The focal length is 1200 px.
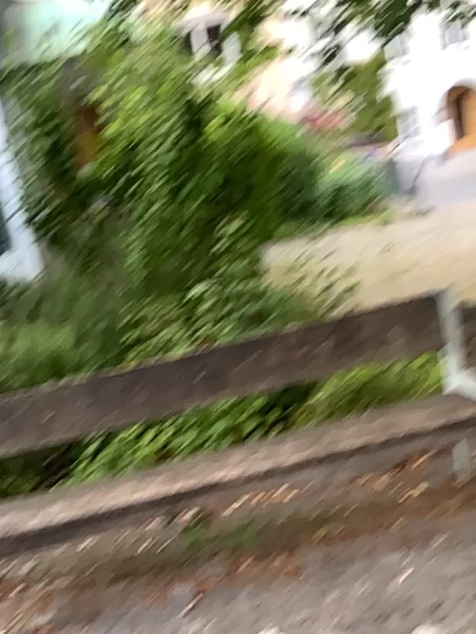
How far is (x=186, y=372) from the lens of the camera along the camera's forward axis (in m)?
4.51

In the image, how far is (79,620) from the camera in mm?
3974

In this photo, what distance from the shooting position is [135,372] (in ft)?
14.7

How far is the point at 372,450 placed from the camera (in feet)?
13.8

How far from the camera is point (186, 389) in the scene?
445 cm

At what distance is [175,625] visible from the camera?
3778 millimetres

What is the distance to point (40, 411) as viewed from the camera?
14.3 feet

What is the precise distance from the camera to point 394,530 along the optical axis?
4390 millimetres

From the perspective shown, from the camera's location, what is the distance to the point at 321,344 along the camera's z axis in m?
4.66
